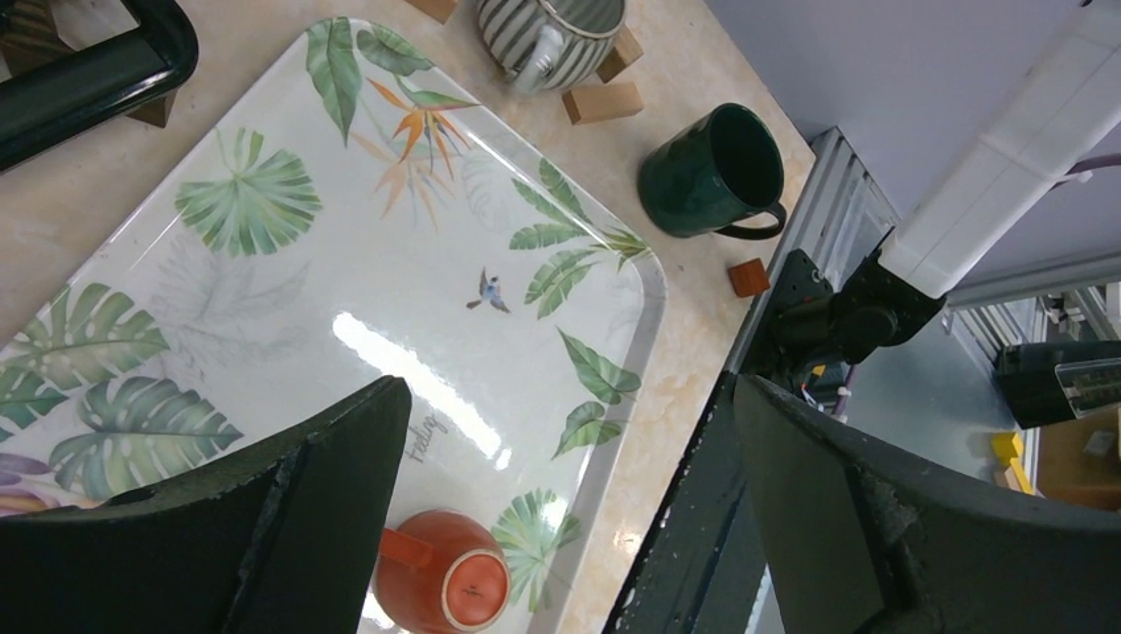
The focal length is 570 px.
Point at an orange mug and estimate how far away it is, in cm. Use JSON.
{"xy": [442, 575], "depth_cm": 27.0}
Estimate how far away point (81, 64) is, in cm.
24.2
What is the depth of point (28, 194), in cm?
25.9
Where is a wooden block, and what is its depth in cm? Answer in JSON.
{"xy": [596, 105], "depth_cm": 46.3}
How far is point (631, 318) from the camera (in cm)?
44.7
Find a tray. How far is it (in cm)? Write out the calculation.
Location: (364, 243)
Edge pixels: (100, 247), (640, 377)
Apparent span = √((640 - 100)² + (377 - 247)²) = 555 px
True span ≈ 32.4 cm
Depth = focal length × true span / apparent span = 570 × 32.4 / 555 = 33.3 cm
